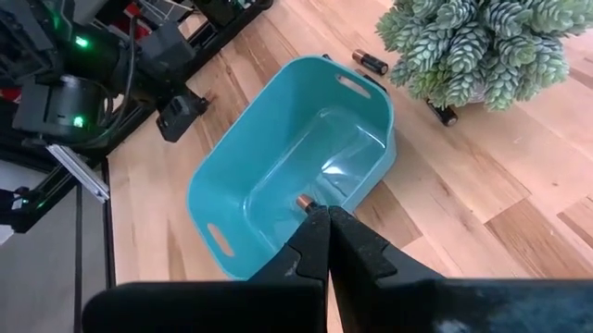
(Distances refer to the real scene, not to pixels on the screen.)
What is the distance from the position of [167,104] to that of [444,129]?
339 mm

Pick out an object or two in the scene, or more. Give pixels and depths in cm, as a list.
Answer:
- small copper-tipped battery [303,201]: 32.9 cm

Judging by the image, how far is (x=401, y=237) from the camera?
27.6 centimetres

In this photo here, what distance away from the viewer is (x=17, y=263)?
7.703 ft

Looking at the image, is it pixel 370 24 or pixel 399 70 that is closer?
pixel 399 70

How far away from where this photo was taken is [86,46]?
305mm

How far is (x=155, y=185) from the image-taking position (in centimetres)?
48.9

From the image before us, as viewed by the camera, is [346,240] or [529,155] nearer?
[346,240]

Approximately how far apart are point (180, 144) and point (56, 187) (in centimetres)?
35.1

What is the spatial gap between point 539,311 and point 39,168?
321.3 cm

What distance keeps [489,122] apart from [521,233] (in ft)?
0.335

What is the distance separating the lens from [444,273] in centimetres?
24.9

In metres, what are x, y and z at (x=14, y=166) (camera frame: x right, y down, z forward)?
(-2.194, -0.016, 2.258)

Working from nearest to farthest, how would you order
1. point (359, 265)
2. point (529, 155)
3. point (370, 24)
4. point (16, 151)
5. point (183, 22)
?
point (359, 265) → point (529, 155) → point (370, 24) → point (183, 22) → point (16, 151)

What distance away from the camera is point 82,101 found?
302 mm

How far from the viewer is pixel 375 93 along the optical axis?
0.876 ft

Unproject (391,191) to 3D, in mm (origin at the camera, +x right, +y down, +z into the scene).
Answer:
(87, 23, 296)

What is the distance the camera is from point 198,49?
53.1cm
